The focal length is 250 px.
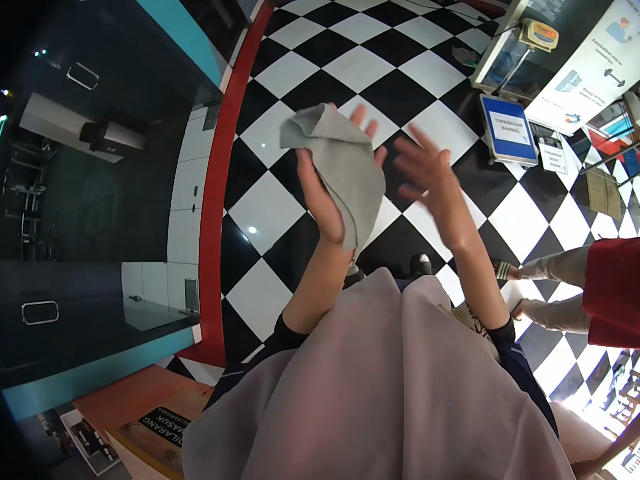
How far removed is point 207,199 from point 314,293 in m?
1.571

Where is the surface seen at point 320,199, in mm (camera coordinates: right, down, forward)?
(0, -36, 221)

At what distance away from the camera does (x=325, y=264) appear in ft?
0.856

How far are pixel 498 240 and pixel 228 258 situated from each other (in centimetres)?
172.5

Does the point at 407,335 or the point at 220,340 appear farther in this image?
the point at 220,340

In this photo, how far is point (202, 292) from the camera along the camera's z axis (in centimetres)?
158.2

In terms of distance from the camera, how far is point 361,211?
9.90 inches

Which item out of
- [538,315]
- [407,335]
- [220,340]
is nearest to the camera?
[407,335]

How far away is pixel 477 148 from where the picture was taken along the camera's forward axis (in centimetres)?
134.2

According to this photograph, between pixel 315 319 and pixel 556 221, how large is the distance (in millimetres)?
1824

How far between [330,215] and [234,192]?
1.501m

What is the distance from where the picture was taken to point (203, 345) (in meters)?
1.519

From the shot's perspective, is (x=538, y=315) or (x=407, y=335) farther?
(x=538, y=315)

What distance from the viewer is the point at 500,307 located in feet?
0.856

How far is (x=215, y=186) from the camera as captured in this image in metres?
1.592

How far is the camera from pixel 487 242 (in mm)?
1264

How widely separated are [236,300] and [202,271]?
1.241 ft

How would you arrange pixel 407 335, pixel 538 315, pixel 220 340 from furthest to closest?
pixel 220 340, pixel 538 315, pixel 407 335

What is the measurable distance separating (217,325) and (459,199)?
1.705 m

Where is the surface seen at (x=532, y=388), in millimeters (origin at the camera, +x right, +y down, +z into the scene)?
(248, 180, 170)

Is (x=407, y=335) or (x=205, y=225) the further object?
(x=205, y=225)

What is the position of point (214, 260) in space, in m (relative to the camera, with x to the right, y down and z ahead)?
(-0.721, 0.135, 1.575)

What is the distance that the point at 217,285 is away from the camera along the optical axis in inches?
60.94
